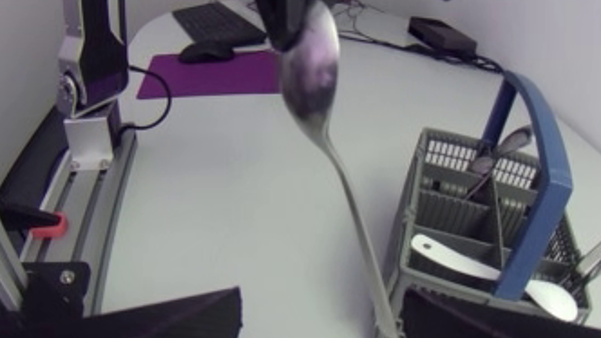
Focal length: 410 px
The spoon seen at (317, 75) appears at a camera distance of 11 centimetres.
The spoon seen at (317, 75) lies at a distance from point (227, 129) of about 54 centimetres.
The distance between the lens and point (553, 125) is 23 centimetres.
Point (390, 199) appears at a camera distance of 51 centimetres.
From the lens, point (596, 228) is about 49 centimetres away.
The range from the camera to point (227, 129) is 63 centimetres.
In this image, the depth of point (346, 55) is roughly 99 centimetres.
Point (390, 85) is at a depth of 84 centimetres.
